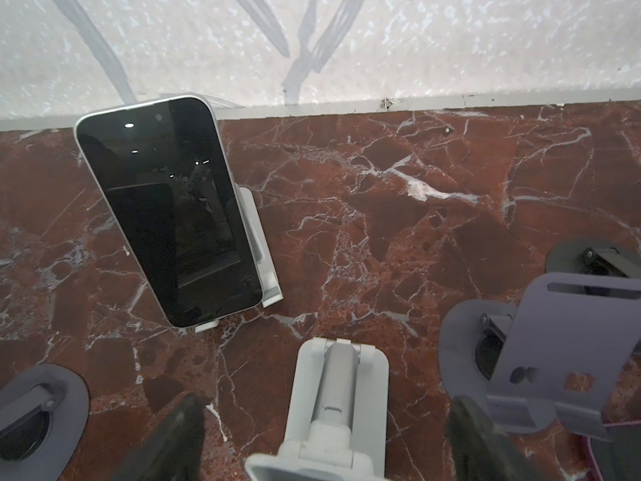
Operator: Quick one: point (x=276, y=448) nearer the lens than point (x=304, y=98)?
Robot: yes
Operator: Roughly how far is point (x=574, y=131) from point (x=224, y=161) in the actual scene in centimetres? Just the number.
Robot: 34.5
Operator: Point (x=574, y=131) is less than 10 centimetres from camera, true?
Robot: no
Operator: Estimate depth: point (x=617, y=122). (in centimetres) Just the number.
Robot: 32.2
